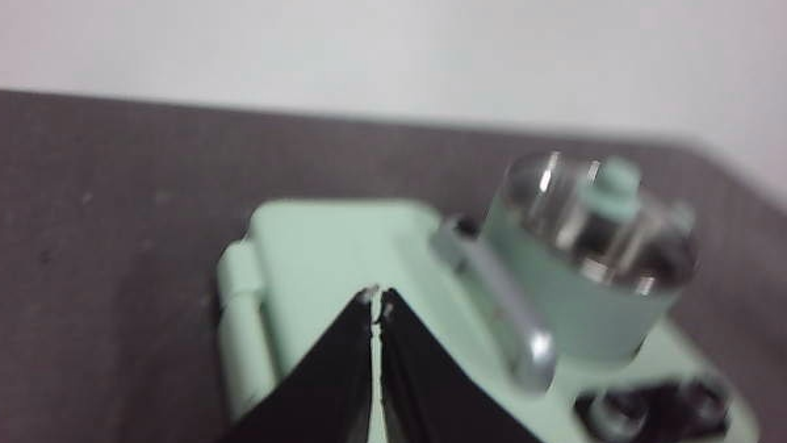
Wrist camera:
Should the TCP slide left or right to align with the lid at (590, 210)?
Right.
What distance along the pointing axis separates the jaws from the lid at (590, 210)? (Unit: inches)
12.2 in.
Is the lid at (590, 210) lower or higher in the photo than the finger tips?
Higher.
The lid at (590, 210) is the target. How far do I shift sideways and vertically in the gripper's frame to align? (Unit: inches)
Right by 6.4 in / down by 4.8 in.
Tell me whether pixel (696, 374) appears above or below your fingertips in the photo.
Below.
